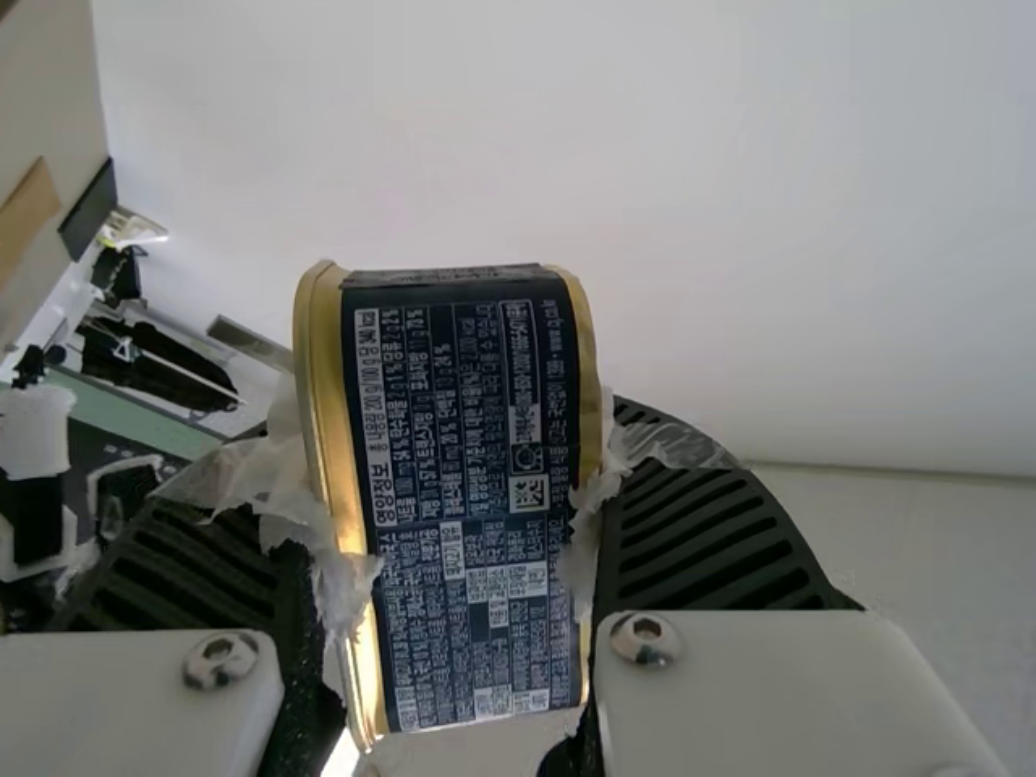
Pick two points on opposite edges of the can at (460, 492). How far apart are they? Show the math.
True span: about 4.2 cm
Opposite edges: (327, 507), (586, 478)
Span in pixels = sqrt((586 - 327)^2 + (507 - 478)^2) = 261 px
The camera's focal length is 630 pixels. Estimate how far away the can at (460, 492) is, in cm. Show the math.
Distance = focal length * true span / span in pixels = 630 * 4.2 / 261 = 10.1 cm
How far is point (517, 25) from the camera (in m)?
0.666
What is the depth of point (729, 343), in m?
0.991
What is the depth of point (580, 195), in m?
0.845
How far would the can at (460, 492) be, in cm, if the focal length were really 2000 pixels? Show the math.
Distance = focal length * true span / span in pixels = 2000 * 4.2 / 261 = 32.2 cm
